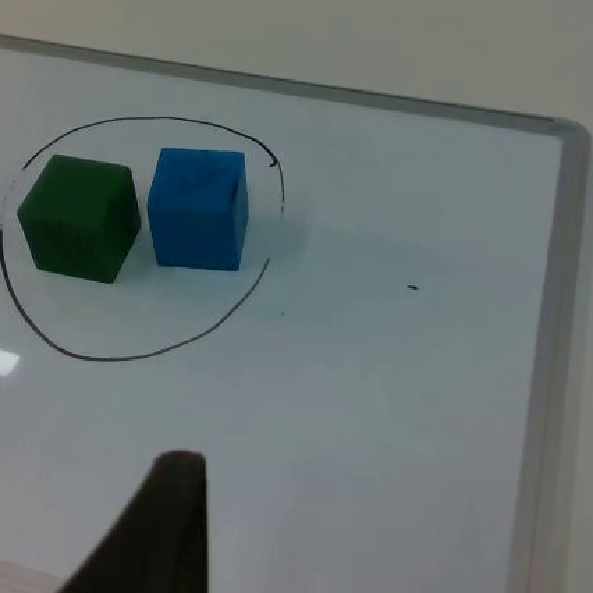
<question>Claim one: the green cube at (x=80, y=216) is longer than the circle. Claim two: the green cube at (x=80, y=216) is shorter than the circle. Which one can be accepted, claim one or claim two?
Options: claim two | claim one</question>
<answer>claim two</answer>
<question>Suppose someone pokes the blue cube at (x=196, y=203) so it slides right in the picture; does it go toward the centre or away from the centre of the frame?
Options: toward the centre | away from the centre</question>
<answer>toward the centre</answer>
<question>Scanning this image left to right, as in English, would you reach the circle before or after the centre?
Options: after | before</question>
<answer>before</answer>
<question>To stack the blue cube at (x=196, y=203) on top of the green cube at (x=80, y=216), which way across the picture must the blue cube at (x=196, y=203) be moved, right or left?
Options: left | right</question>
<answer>left</answer>
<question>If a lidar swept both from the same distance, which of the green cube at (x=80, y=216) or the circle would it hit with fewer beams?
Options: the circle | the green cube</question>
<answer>the green cube</answer>
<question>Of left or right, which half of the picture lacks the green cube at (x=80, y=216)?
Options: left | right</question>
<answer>right</answer>
